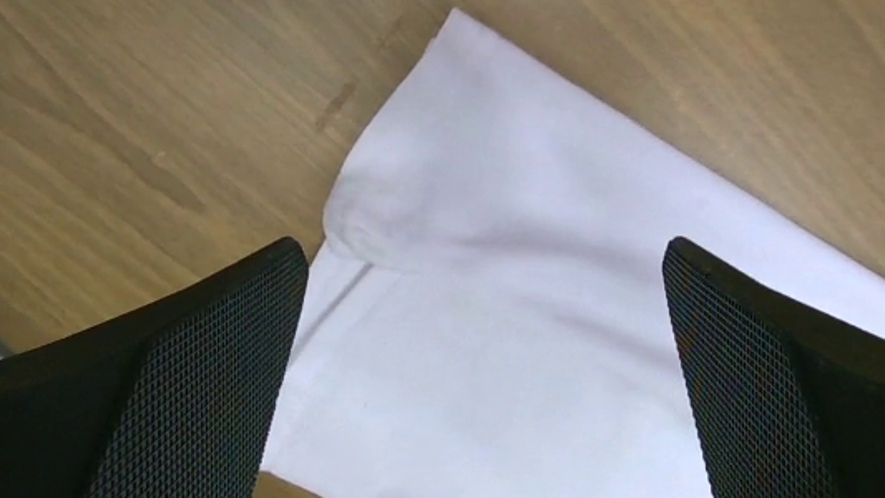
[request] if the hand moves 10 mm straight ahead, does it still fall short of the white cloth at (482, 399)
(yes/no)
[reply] Yes.
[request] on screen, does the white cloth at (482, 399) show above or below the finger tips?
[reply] Below.
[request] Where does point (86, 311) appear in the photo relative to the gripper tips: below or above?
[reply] Below.
